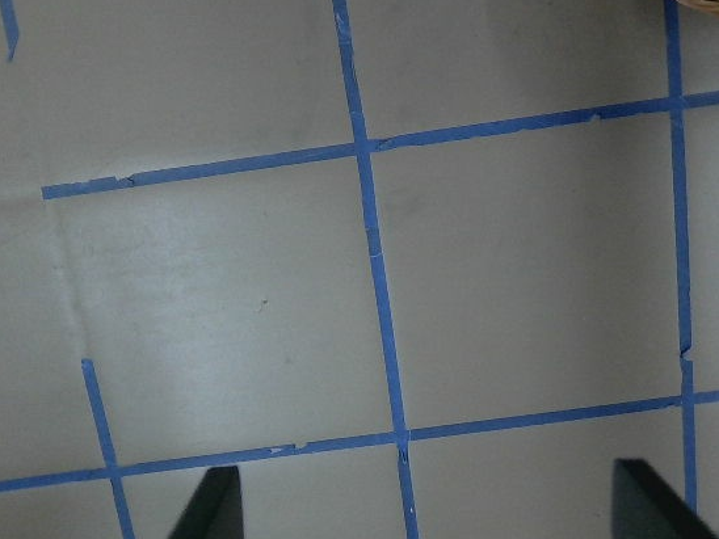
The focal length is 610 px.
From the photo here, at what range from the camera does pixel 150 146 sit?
0.463 metres

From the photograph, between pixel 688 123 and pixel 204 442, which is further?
pixel 204 442

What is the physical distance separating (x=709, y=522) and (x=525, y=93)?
395mm

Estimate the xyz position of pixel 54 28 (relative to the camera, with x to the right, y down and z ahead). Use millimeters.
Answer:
(-223, -177, 448)

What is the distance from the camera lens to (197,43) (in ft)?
1.463

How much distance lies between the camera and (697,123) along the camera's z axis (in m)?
0.444

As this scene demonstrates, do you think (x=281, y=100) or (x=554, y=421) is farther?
(x=554, y=421)

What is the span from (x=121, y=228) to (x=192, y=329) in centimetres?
9.6

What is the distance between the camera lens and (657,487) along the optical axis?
5.00 inches

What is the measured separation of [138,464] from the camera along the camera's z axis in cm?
52.1

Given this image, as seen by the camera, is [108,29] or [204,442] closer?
[108,29]

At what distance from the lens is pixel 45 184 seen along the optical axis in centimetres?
47.3

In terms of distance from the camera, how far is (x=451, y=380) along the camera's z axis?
1.624ft

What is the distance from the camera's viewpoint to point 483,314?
18.98 inches

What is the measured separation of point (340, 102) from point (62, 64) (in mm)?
207

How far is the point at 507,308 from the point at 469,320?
31 millimetres

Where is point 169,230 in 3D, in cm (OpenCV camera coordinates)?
(-14.7, -3.1, 47.7)

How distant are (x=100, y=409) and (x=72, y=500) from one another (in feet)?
0.293

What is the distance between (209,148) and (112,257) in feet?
0.382

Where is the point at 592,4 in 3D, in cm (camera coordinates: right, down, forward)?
(16.7, -19.1, 42.9)

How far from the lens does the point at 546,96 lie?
1.458ft
